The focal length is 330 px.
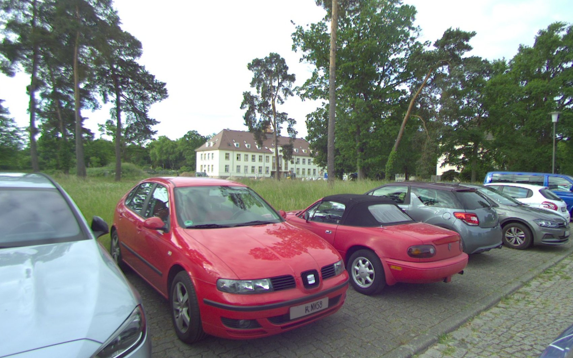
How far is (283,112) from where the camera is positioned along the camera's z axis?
57020 millimetres

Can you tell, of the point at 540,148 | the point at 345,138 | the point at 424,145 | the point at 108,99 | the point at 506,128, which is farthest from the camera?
the point at 506,128

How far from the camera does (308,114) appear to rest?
75.0 meters

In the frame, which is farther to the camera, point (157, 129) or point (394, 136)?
point (394, 136)

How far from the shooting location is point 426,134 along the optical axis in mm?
42136

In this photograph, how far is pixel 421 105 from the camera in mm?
43472

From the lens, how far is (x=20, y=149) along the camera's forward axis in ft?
264

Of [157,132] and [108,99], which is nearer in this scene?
[108,99]

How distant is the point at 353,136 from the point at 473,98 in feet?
72.1

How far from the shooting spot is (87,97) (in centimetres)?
4346

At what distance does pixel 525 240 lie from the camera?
762 centimetres

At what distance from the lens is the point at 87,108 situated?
4316cm

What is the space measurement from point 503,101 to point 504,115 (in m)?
12.3

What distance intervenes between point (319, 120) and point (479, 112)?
3134 cm

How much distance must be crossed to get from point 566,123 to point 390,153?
27.4 meters

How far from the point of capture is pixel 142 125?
44.0 m

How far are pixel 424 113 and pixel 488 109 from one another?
49.0 ft

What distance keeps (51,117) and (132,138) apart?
12203mm

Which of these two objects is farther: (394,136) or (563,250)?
(394,136)

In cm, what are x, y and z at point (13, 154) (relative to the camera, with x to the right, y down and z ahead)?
(-6393, -543, 7934)

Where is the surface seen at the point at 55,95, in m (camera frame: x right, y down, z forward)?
(-26.75, -9.32, 39.21)

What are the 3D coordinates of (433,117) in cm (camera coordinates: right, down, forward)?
(1923, -768, 4328)

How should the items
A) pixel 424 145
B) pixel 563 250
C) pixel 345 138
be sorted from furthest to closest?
pixel 345 138 → pixel 424 145 → pixel 563 250
